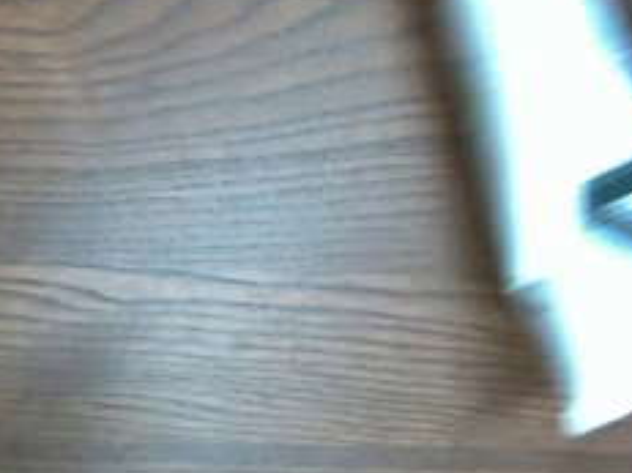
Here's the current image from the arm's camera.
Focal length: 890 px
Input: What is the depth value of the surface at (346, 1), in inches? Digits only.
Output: 15.6
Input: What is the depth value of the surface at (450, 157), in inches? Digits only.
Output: 16.0
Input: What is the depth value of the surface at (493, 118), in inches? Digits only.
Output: 15.0
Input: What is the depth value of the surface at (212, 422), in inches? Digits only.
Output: 14.4
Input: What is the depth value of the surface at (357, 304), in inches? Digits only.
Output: 15.3
